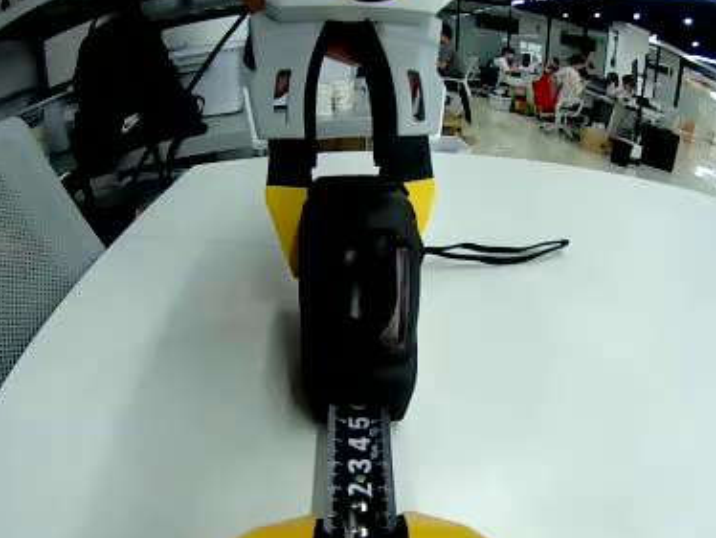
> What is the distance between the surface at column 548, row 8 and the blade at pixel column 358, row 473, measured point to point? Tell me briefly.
Around 6506 mm, point to point.
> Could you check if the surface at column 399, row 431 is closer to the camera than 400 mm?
Yep.
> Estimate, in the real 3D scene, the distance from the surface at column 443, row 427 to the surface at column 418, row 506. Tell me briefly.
I'd say 40 mm.
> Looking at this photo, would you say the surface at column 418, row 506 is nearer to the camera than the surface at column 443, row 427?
Yep.
